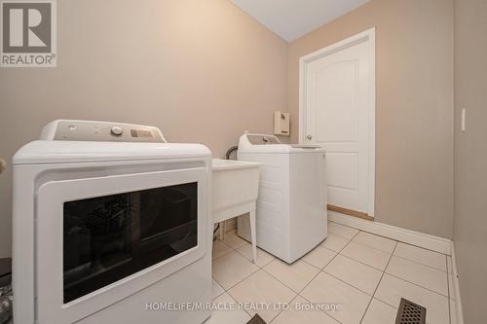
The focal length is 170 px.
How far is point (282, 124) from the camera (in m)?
2.28
